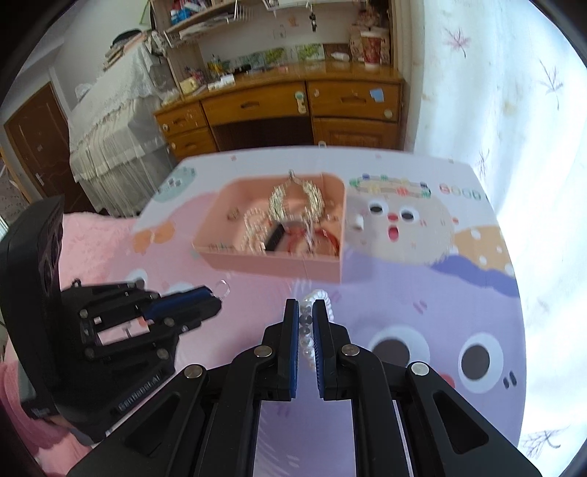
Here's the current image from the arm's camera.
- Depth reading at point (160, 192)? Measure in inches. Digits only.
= 16.6
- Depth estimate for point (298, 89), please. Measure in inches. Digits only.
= 26.7
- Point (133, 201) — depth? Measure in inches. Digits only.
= 52.5
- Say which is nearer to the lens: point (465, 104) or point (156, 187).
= point (465, 104)
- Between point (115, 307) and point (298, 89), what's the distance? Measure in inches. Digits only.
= 34.0
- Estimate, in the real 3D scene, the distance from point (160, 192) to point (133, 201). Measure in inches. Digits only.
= 53.5
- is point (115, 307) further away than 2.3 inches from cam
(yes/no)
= Yes.
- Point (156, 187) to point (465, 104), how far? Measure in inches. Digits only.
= 59.3
